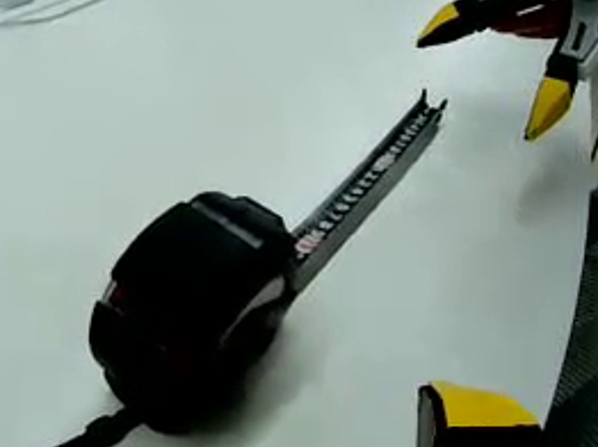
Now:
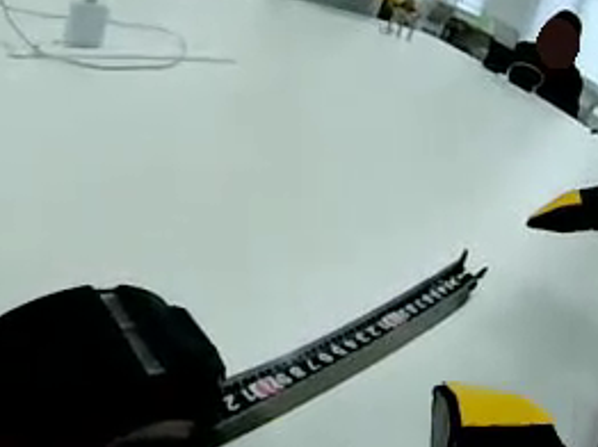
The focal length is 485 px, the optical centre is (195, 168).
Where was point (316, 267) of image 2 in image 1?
[303, 137]
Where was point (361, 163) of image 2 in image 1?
[306, 34]
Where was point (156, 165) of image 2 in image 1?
[134, 91]
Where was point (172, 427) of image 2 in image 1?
[272, 288]
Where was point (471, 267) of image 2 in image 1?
[432, 102]
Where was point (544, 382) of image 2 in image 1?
[515, 187]
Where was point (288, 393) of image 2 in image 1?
[326, 244]
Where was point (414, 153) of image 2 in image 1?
[349, 13]
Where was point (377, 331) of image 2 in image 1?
[375, 175]
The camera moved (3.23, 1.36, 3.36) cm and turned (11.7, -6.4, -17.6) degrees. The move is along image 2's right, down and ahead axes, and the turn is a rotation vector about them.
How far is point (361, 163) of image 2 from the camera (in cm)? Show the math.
In image 1: (306, 34)
Lens distortion: too large to triangulate
Estimated depth ≈ 46.3 cm
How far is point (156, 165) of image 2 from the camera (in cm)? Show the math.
In image 1: (134, 91)
Lens distortion: small
With the camera's turn undone = (134, 91) rotated by (-11.7, 6.4, 17.6) degrees = (199, 183)
Shift in x = 199 − 156 = 43 px
Pixels from centre = 199 − 195 = 4 px
Depth = (focal length × move right − pixels from centre × move ahead) / shift = (485 × 3.23 − 4 × 3.36) / 43 = (1566.55 − 13.44) / 43 = 1553.11 / 43 = 36.1 cm
